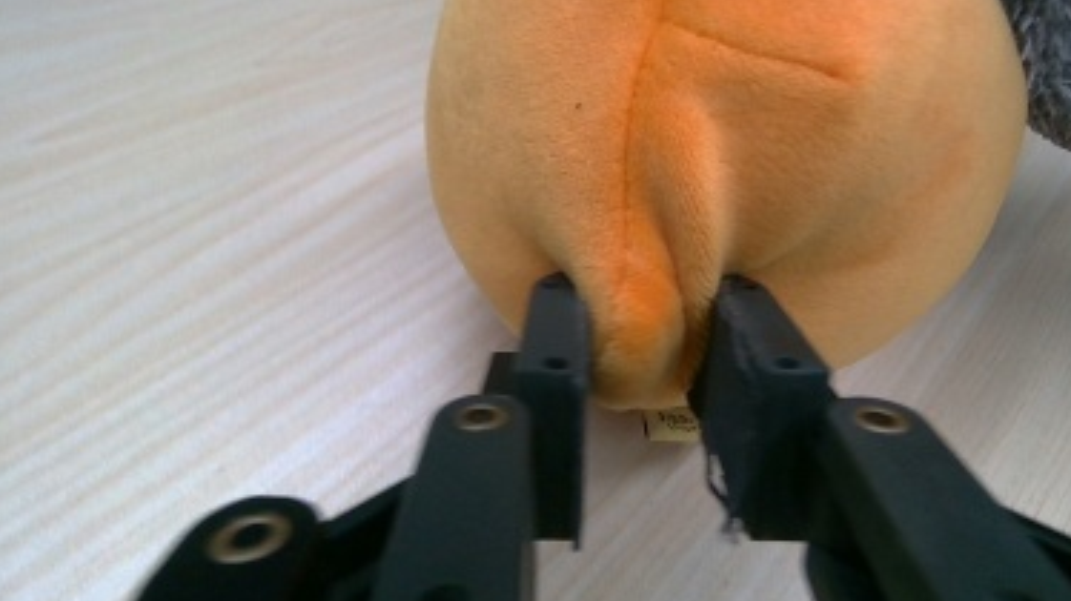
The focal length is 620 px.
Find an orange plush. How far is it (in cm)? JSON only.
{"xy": [717, 113], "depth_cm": 8.3}
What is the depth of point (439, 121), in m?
0.10
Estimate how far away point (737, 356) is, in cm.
7.9
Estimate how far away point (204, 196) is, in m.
0.18
